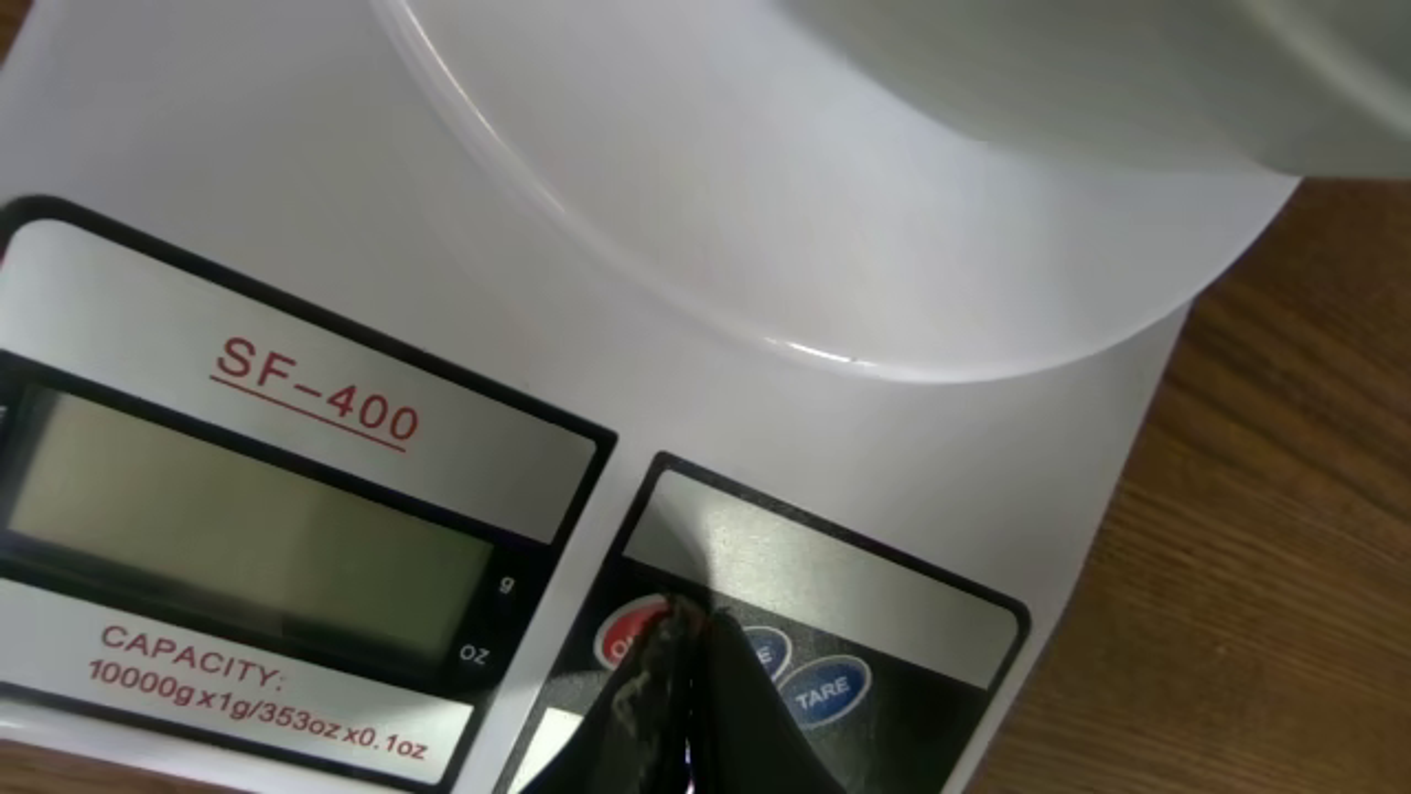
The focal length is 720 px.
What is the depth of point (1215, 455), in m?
0.153
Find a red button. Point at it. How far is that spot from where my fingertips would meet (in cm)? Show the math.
Where the fingertips would meet: pixel (699, 651), depth: about 9.5 cm
Red button: pixel (620, 629), depth: about 9.9 cm
Forward = object depth - fingertip depth = 9.9 - 9.5 = 0.4 cm
Right of the fingertips: about -1.1 cm
Down from the fingertips: about -0.2 cm
Distance = sqrt(forward^2 + right^2 + down^2) = sqrt(0.4^2 + (-1.1)^2 + (-0.2)^2) = 1.2 cm
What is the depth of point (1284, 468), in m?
0.159
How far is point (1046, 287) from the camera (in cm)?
9.2
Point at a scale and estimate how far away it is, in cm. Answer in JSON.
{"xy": [384, 442], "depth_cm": 8.7}
